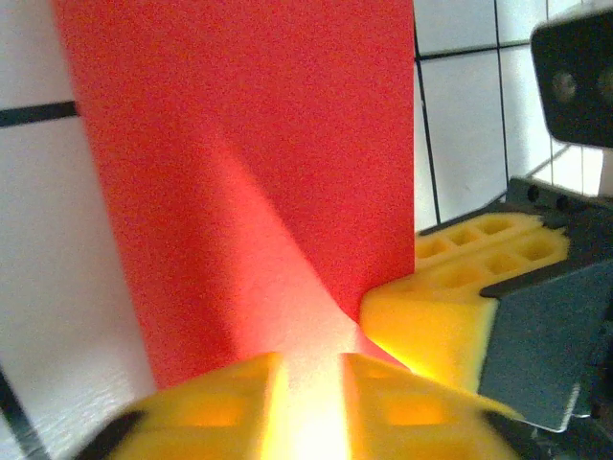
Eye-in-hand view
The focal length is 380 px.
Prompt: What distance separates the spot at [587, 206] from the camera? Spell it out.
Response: One hundred thirty millimetres

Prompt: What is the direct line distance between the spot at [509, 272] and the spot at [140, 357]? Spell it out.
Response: One hundred ten millimetres

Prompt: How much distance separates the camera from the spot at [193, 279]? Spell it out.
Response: One hundred seven millimetres

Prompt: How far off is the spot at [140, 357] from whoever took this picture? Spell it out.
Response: One hundred twelve millimetres

